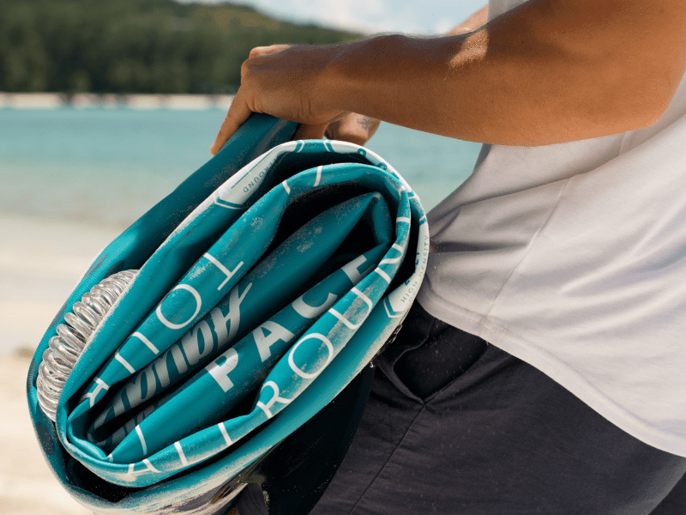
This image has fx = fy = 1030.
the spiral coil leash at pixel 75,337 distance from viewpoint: 31 inches
